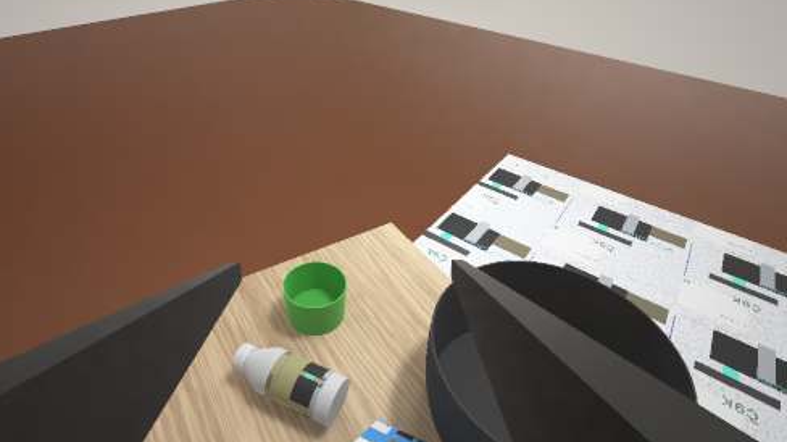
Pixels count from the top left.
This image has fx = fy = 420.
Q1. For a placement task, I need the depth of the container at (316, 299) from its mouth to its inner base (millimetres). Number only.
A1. 47

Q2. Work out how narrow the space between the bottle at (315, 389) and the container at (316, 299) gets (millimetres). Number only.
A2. 44

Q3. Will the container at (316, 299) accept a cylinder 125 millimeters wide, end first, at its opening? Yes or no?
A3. No

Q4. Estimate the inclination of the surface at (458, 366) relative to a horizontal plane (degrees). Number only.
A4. 0

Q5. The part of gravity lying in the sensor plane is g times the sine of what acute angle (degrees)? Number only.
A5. 52

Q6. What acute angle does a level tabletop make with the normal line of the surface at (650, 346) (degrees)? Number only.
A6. 2

